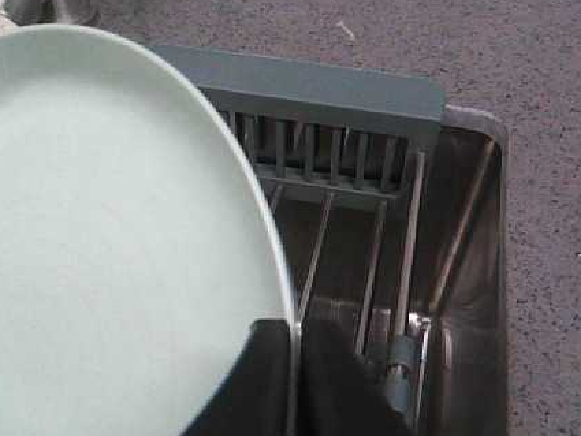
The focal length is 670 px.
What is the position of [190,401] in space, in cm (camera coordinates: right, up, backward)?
(-2.2, -4.1, -15.4)

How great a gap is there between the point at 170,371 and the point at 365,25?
351 millimetres

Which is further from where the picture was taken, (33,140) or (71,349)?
(33,140)

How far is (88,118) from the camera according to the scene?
7.28 inches

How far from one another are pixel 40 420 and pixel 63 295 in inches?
1.21

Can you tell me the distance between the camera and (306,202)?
0.457 meters

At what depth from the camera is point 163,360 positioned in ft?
0.526

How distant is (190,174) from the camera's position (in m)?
0.165

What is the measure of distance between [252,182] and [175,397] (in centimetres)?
5.4

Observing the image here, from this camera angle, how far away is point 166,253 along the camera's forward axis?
0.543ft

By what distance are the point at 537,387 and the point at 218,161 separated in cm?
18.7

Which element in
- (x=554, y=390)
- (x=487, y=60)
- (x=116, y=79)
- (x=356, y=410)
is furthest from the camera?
(x=487, y=60)

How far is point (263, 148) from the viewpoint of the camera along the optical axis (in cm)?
44.2

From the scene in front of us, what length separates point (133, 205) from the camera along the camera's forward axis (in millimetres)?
173

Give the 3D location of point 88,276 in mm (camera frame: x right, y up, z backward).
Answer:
(-52, -15, -175)

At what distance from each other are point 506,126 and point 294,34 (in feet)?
0.503

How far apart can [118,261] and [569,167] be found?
10.85 inches

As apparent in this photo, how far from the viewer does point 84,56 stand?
7.09 inches

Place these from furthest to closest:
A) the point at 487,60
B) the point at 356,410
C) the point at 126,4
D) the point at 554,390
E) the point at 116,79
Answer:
the point at 126,4 → the point at 487,60 → the point at 554,390 → the point at 116,79 → the point at 356,410

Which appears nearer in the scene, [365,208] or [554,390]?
[554,390]

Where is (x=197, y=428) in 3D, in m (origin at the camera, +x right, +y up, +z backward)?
(-0.011, -0.025, -0.082)

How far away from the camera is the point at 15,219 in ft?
0.630
